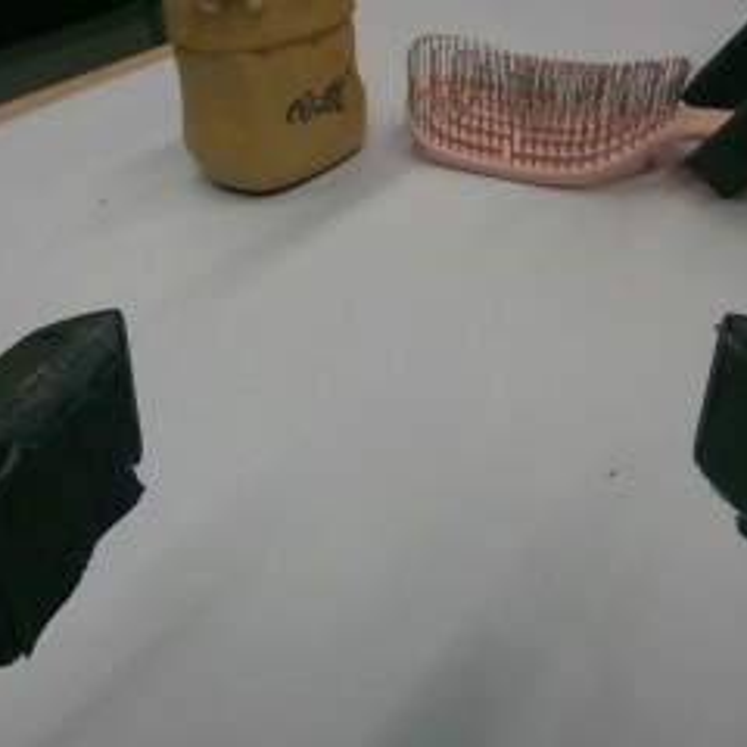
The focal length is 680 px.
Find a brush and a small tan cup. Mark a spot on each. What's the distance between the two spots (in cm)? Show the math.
Brush: at (555, 119), depth ≈ 28.1 cm
Small tan cup: at (272, 94), depth ≈ 26.7 cm
Offset in the image plane ≈ 11.6 cm
Depth offset = 28.1 − 26.7 = 1.4 cm
Distance = √(offset in the image plane² + depth offset²) = √(11.6² + 1.4²) = 11.7 cm
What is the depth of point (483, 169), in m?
0.29
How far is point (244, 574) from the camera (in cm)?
15.8
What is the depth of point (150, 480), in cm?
18.1
